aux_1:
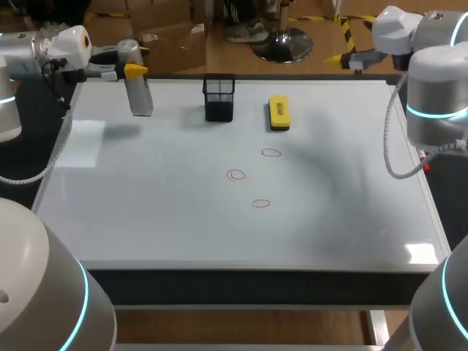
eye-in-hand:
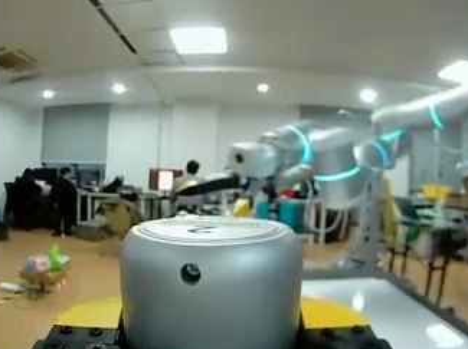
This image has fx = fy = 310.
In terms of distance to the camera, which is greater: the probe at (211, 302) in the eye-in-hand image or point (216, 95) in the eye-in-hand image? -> point (216, 95) in the eye-in-hand image
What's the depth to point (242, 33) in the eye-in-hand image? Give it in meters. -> 3.10
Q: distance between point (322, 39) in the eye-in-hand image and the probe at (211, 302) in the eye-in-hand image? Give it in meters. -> 3.58
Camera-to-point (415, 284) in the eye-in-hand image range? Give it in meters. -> 2.54
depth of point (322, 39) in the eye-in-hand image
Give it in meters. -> 3.13
